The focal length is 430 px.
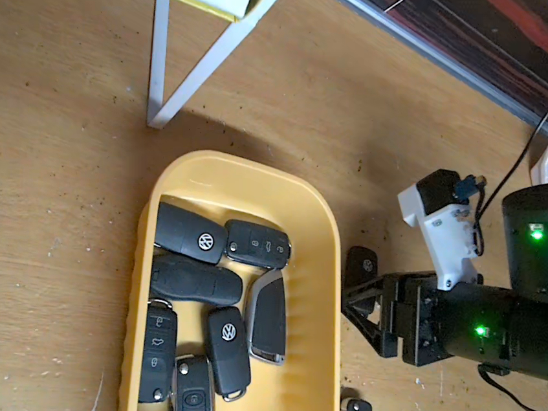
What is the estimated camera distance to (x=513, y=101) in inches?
28.96

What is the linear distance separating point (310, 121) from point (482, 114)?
0.351m

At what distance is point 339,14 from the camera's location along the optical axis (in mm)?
545

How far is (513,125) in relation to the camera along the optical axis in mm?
738

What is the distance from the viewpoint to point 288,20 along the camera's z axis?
19.33 inches

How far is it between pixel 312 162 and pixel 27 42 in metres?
0.278

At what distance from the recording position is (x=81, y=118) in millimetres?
332

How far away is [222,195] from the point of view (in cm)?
37.0

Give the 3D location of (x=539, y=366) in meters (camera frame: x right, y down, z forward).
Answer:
(0.170, 0.098, 0.287)

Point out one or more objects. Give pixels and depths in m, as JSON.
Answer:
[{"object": "black car key", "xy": [361, 263], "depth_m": 0.462}, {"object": "yellow storage box", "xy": [332, 316], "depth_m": 0.356}]

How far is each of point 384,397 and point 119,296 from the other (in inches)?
11.79

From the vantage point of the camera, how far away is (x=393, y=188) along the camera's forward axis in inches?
21.13

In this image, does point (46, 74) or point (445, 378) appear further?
point (445, 378)

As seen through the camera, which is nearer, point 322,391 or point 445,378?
point 322,391

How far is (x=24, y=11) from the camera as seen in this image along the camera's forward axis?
32.5 cm

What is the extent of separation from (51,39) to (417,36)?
1.545 ft

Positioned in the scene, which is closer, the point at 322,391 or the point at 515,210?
the point at 515,210

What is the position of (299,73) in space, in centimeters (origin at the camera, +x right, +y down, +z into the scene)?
(2.6, -13.2, 48.4)
